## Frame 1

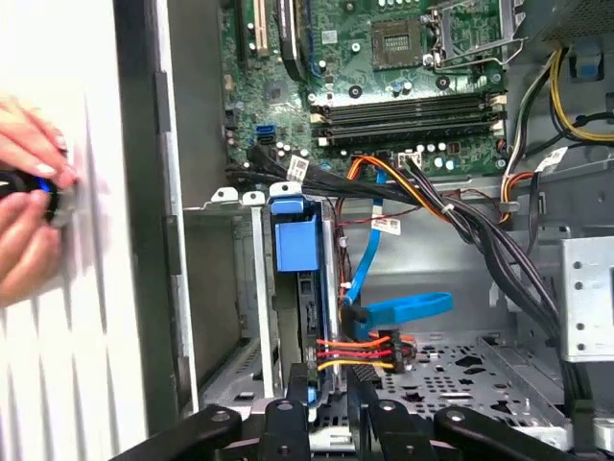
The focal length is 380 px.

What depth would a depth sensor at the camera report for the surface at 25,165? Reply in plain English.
It's about 13.4 in away.
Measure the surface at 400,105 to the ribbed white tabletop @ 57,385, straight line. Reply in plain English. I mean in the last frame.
Somewhere around 17.8 in.
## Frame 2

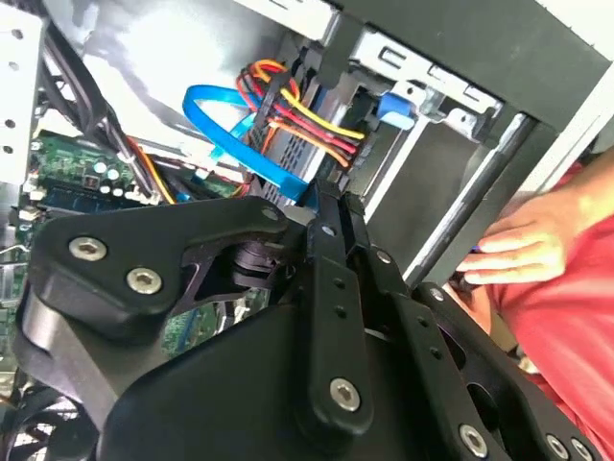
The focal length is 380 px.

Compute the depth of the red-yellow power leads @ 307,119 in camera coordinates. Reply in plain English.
I'd estimate 6.7 in.
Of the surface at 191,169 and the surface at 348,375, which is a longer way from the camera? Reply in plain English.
The surface at 191,169 is further.
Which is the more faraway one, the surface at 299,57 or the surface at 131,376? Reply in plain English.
The surface at 299,57, I'd say.
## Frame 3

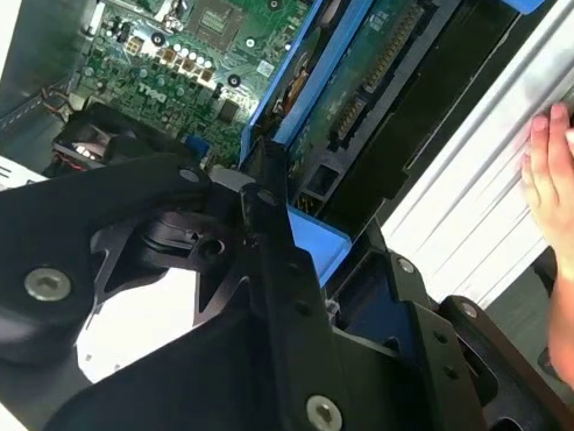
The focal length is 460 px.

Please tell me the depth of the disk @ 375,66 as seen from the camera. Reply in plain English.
About 4.5 in from the camera.
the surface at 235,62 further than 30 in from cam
No.
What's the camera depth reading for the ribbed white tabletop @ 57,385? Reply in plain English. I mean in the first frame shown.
That's 16.1 in.
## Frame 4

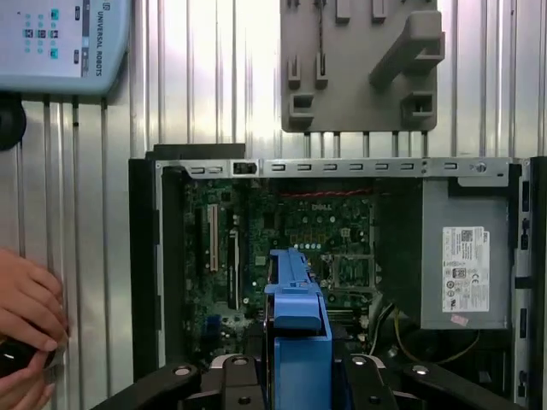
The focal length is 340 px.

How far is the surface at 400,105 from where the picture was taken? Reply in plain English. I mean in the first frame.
Looks like 12.8 in.
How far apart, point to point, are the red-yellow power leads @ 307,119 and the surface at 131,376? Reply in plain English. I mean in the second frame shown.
My estimate is 5.3 in.
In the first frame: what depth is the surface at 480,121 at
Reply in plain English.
12.4 in.
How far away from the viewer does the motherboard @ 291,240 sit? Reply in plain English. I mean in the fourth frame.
17.4 in from the camera.
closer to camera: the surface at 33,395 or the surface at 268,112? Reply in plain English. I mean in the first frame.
The closer one is the surface at 268,112.
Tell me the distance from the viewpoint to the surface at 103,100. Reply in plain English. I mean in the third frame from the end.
Looks like 7.0 in.
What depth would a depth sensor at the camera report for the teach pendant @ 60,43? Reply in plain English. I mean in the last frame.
I'd say 17.0 in.
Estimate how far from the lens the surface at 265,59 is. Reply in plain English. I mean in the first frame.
Roughly 13.6 in.
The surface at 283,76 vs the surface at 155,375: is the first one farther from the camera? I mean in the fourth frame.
Yes.
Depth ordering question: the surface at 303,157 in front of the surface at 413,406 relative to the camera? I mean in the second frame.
No.
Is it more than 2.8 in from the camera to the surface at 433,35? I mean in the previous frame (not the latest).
Yes.
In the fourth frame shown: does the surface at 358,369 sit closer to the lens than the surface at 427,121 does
Yes.
